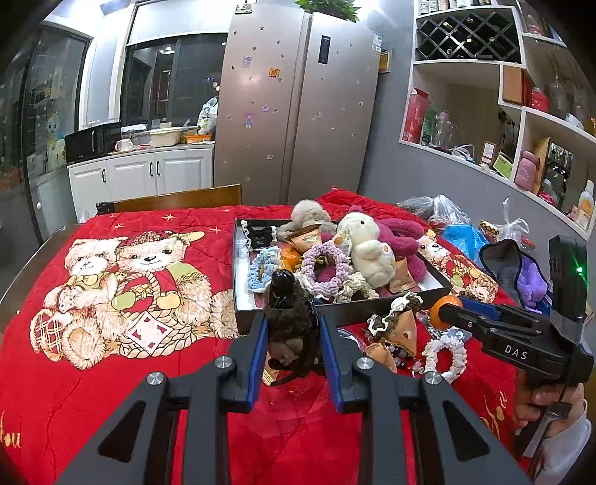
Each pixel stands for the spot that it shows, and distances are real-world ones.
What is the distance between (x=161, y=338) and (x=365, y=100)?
146.2cm

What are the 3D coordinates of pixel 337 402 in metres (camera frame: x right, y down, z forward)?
(0.014, 0.047, 0.062)

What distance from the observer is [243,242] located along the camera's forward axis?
0.384 meters

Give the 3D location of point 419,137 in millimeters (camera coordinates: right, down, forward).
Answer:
(653, -622, 937)

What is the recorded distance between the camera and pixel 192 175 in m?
1.483

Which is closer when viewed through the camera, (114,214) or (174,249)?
(174,249)

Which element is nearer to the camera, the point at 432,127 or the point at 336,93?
the point at 432,127

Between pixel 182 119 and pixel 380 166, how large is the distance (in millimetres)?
1623

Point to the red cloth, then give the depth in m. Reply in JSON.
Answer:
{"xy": [112, 373], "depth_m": 0.152}

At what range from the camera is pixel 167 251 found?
0.340 meters

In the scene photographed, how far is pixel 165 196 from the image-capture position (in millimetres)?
590

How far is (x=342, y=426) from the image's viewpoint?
15.6 cm

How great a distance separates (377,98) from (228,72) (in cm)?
91.3

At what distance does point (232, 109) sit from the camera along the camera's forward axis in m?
0.982

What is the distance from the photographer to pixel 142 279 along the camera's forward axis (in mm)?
273

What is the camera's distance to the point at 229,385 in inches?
2.63

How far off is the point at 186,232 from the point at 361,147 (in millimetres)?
1228

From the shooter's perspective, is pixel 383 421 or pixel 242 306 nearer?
pixel 383 421

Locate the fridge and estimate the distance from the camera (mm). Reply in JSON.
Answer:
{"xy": [298, 105], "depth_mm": 1044}
